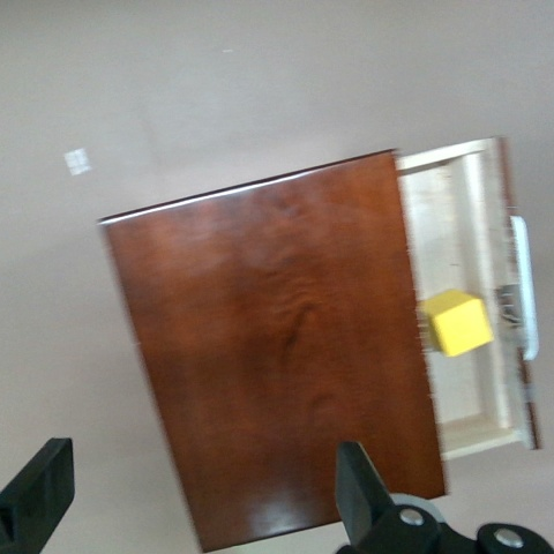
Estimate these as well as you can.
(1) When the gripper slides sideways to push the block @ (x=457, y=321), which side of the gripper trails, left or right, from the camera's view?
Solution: Left.
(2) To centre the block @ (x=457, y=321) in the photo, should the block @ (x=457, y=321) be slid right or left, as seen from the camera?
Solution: Left.
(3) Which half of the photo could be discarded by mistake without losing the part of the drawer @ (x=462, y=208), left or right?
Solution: Left.
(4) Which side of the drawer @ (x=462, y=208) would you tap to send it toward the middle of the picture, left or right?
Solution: Right.
